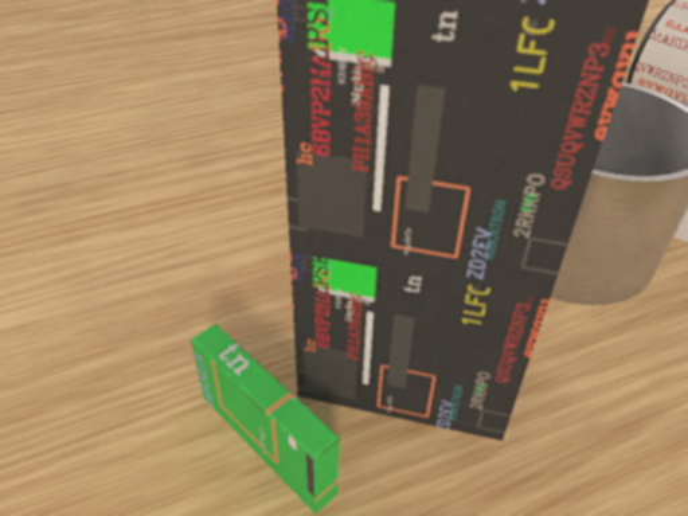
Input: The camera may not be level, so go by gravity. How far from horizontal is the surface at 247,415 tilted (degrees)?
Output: 90
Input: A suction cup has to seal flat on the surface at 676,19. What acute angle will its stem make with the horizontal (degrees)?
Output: 56
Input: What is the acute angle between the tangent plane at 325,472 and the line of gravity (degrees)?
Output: 0
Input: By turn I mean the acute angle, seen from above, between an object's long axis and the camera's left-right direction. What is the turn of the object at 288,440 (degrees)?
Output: 46
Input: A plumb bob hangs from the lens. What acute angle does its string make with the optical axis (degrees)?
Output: 47
